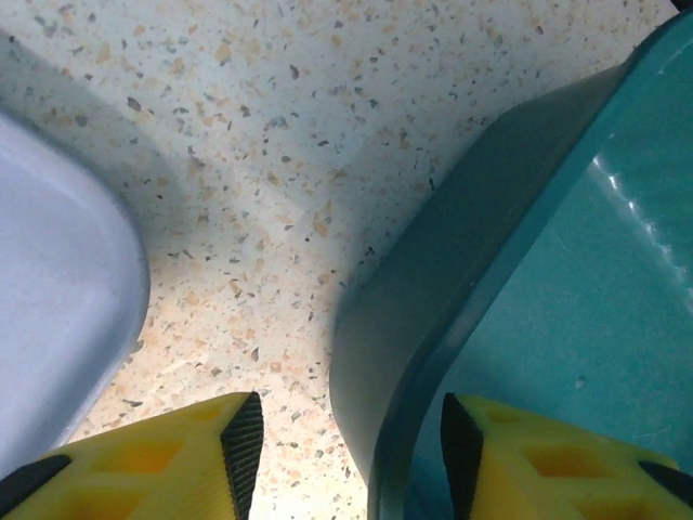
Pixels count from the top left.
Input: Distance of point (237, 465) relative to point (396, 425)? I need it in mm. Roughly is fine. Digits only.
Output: 29
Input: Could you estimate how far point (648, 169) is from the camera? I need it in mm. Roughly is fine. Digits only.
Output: 154
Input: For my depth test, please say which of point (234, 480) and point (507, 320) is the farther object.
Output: point (507, 320)
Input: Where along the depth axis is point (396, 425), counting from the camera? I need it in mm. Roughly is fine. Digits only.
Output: 72
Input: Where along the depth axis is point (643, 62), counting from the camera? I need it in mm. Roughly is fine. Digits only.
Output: 80
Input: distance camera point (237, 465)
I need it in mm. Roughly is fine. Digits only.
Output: 75
